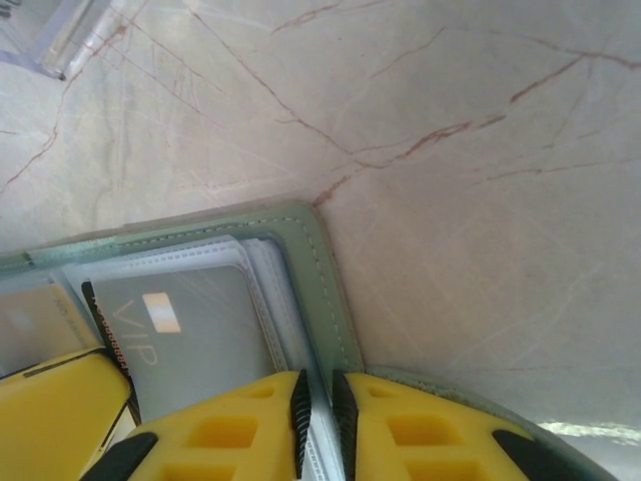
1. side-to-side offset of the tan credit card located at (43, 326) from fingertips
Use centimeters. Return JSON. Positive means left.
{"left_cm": 9.3}
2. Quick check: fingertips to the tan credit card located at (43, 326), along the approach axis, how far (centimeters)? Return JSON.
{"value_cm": 3.7}
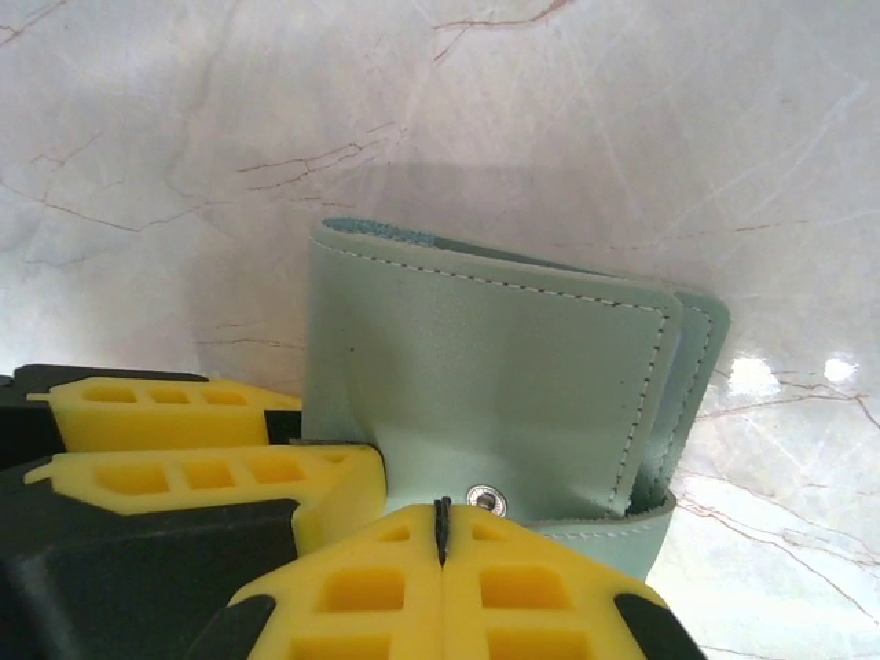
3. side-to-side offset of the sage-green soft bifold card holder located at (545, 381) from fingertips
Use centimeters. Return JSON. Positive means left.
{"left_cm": -1.9}
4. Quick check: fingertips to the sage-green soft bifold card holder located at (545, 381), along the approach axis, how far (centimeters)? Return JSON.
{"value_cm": 1.6}
